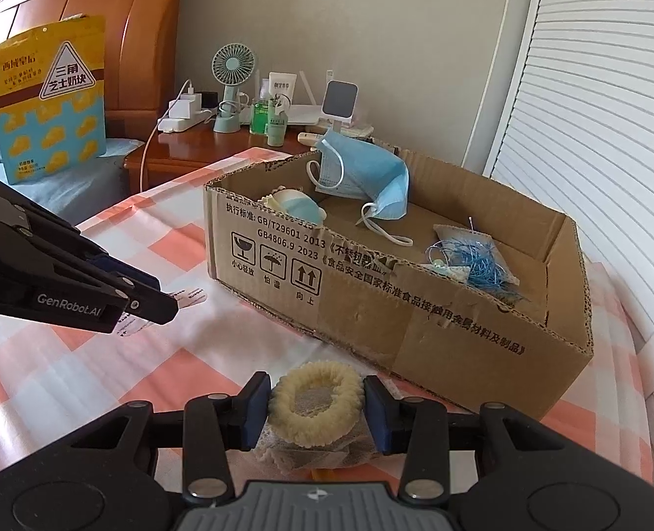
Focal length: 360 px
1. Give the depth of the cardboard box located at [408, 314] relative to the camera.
About 19.3cm.
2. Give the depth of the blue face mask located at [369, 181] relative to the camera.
About 37.0cm.
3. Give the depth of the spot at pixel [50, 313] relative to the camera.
About 10.8cm.
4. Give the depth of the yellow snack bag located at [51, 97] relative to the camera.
About 50.8cm.
